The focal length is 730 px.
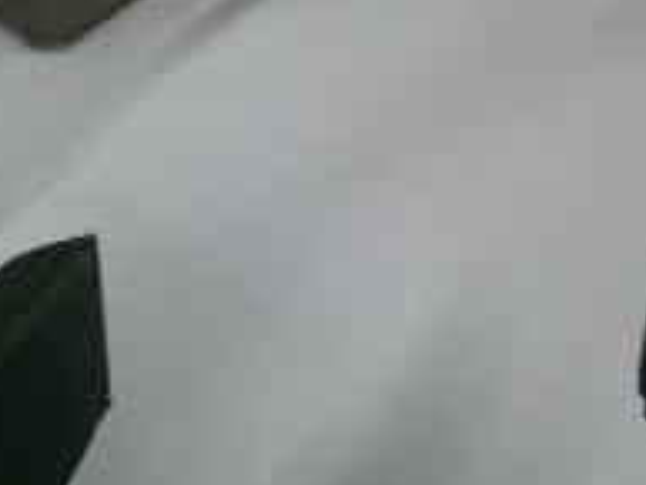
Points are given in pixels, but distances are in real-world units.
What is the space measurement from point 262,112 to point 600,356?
0.369 feet

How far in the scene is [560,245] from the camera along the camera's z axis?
19.5 centimetres

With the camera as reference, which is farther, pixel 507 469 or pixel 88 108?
pixel 88 108

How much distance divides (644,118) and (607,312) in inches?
3.08

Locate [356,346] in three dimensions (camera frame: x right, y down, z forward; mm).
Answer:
(8, 24, 170)

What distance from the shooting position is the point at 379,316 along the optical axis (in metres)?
0.17

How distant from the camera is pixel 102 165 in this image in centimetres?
19.3

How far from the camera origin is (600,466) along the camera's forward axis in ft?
0.52

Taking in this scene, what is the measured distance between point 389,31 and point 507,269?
0.10 meters

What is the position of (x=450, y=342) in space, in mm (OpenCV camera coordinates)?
(30, 24, 174)

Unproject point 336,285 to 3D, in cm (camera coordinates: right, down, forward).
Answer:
(0.3, 1.1, 17.9)

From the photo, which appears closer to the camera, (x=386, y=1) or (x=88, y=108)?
(x=88, y=108)

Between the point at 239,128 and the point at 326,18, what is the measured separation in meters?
0.06

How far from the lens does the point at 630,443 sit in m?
0.16

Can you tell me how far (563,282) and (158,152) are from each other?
0.370ft

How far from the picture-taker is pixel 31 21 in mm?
208

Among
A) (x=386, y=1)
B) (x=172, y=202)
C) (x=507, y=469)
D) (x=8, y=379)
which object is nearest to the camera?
(x=8, y=379)

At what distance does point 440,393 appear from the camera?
165mm

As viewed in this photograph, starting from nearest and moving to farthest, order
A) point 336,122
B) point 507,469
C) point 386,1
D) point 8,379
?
point 8,379 → point 507,469 → point 336,122 → point 386,1

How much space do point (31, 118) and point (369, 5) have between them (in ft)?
0.39

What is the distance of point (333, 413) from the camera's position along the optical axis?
16.0 cm

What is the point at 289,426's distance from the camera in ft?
0.51

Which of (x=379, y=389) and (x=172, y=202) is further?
(x=172, y=202)
